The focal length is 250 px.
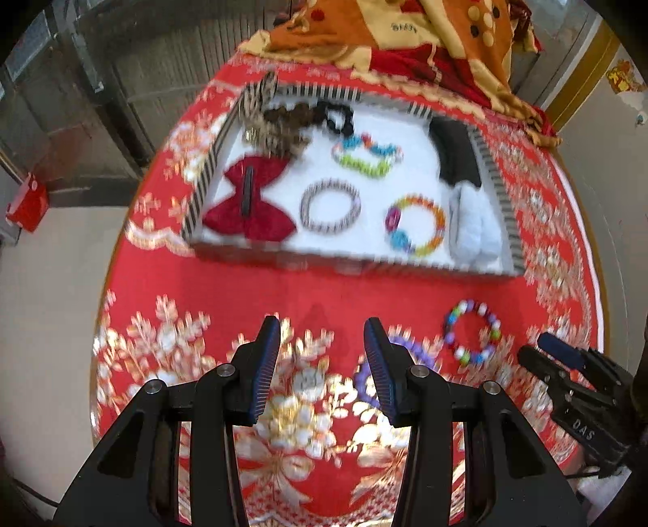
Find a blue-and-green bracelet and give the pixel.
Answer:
[366,154]

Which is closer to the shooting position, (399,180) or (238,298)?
(238,298)

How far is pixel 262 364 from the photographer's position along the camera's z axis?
0.085 m

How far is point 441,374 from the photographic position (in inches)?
7.57

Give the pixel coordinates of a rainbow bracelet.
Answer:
(414,225)

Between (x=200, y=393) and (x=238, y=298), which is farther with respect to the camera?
(x=238, y=298)

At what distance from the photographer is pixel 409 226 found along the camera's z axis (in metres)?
0.235

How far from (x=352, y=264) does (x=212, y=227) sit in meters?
0.125

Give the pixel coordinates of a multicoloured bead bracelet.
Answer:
(472,336)

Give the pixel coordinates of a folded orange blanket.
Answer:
[405,36]

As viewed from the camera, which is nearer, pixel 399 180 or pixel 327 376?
pixel 327 376

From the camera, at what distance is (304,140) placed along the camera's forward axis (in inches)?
8.55

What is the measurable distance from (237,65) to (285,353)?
1.490 ft

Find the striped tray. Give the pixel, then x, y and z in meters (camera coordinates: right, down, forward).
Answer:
(357, 264), at (0.028, -0.001, 0.196)

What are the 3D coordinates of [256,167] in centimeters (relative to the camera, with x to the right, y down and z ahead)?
(-6.2, -9.4, 22.3)

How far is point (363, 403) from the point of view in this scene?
0.179 m

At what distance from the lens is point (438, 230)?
9.20 inches

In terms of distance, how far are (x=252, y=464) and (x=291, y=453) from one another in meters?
0.036

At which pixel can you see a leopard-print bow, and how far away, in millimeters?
[278,138], 228 millimeters

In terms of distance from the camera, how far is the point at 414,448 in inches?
1.94

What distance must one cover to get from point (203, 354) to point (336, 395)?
0.370 ft

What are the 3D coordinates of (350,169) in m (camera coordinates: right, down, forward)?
(0.032, -0.102, 0.252)

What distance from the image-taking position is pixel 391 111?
0.915ft
